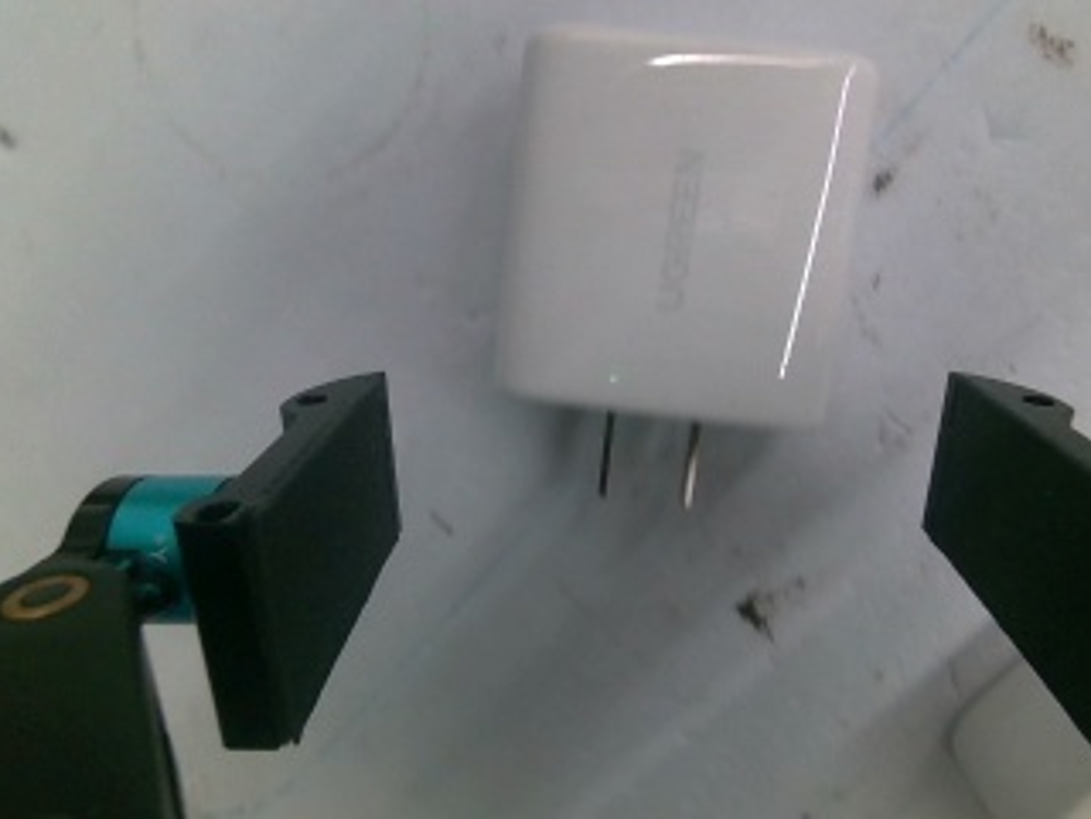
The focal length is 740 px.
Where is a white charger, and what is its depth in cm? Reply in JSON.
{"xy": [693, 141], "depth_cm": 9.3}
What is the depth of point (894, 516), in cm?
12.7
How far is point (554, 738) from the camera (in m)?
0.14
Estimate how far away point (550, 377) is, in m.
0.10
